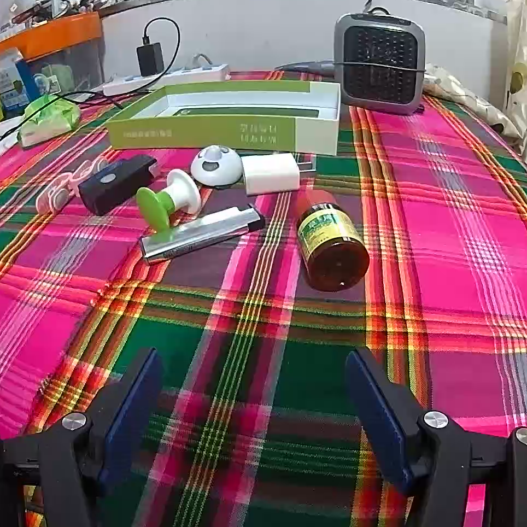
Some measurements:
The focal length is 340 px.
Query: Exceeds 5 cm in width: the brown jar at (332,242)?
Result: no
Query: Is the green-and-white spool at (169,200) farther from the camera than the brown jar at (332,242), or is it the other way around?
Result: The green-and-white spool sits farther back.
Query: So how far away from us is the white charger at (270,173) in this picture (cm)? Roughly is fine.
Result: The white charger at (270,173) sits about 23 cm away.
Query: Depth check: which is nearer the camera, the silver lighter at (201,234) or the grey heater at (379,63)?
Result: Going with the silver lighter.
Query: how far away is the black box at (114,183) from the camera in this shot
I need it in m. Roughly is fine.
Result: I'd estimate 0.23 m.
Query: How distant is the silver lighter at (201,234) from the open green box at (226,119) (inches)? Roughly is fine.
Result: The distance is about 6 in.
